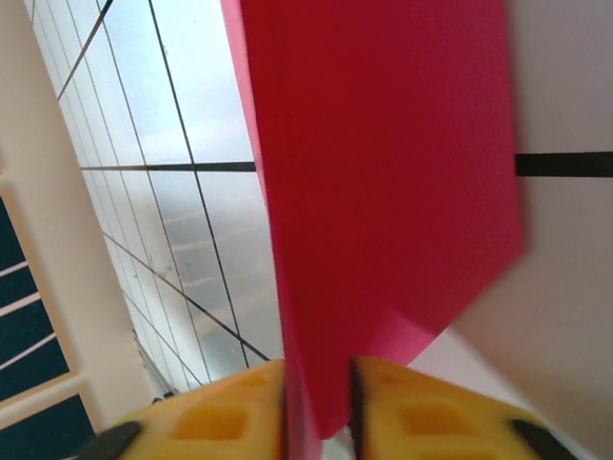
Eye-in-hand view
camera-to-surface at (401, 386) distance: 0.073 m
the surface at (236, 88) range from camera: 0.149 m
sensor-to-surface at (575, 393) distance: 0.078 m
